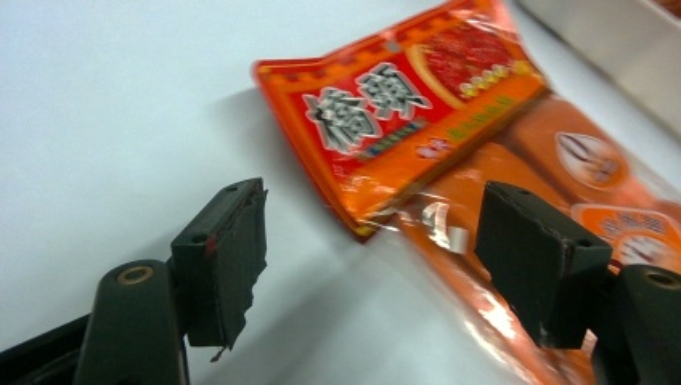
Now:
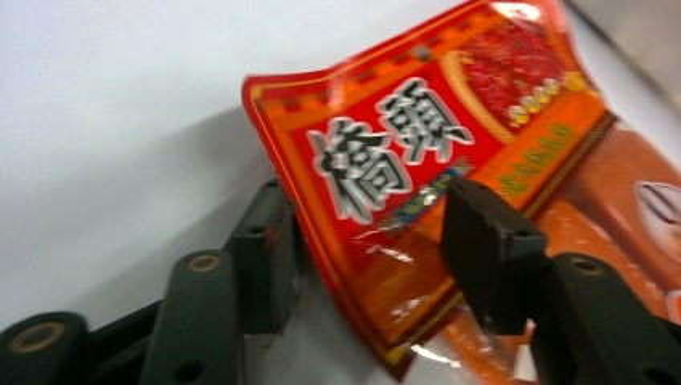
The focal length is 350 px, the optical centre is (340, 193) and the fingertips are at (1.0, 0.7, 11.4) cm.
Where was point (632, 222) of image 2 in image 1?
[550, 158]
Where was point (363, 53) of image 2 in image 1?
[347, 46]
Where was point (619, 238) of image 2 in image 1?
[537, 168]
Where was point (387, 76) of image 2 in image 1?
[364, 60]
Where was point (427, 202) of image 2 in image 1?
[392, 144]
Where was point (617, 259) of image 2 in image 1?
[534, 182]
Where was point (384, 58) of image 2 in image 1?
[363, 49]
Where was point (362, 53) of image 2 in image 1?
[346, 46]
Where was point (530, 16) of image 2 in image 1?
[484, 20]
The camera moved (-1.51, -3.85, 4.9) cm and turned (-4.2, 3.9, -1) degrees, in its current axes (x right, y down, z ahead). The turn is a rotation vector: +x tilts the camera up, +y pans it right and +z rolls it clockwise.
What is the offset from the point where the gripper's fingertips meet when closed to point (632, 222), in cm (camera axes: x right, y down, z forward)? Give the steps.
Match in image 1: (550, 158)
Lens distortion: small
With the camera's turn undone = (550, 158) rotated by (4.2, -3.9, 1) degrees = (521, 137)
Shift in x = 521 - 632 = -111 px
Pixels from centre = 521 - 340 = 181 px
Depth = (focal length * move right - pixels from centre * move ahead) / shift = (350 * (-1.51) - 181 * 4.9) / (-111) = (-528.5 - 886.9) / (-111) = -1415.4 / (-111) = 12.8 cm
Right of the camera = (x - centre x) * depth / focal length = (632 - 340) * 12.8 / 350 = 10.7 cm
Down from the camera = (y - centre y) * depth / focal length = (222 - 193) * 12.8 / 350 = 1.1 cm
From the fingertips = (right, down, depth) - fingertips = (10.7, 1.1, 12.8) - (1.0, 0.7, 11.4) = (9.7, 0.4, 1.4) cm
Between the fingers? no
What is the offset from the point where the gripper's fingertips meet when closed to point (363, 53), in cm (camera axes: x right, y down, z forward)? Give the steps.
Match in image 1: (347, 46)
Lens distortion: small
With the camera's turn undone = (347, 46) rotated by (4.2, -3.9, 1) degrees = (326, 15)
Shift in y = 15 - 53 = -38 px
Pixels from centre = 15 - 193 = -178 px
Depth = (focal length * move down - pixels from centre * move ahead) / shift = (350 * (-3.85) - (-178) * 4.9) / (-38) = (-1347.5 - (-872.2)) / (-38) = -475.3 / (-38) = 12.5 cm
Right of the camera = (x - centre x) * depth / focal length = (363 - 340) * 12.5 / 350 = 0.8 cm
Down from the camera = (y - centre y) * depth / focal length = (53 - 193) * 12.5 / 350 = -5.0 cm
From the fingertips = (right, down, depth) - fingertips = (0.8, -5.0, 12.5) - (1.0, 0.7, 11.4) = (-0.2, -5.7, 1.1) cm
Between the fingers? no
